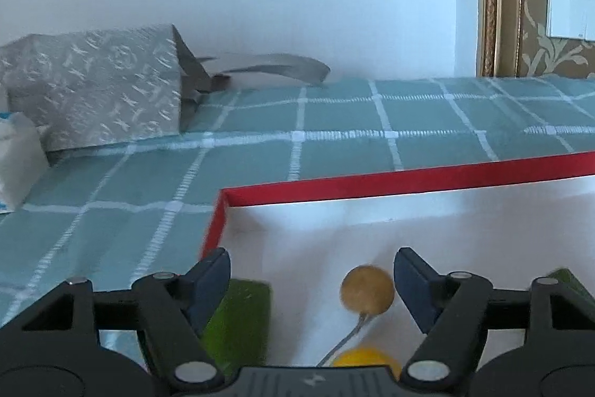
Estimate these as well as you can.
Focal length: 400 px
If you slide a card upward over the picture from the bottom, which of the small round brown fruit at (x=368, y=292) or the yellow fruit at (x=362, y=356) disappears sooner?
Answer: the yellow fruit
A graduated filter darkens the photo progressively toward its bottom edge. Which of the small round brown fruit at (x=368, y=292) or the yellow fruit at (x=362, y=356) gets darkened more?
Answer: the yellow fruit
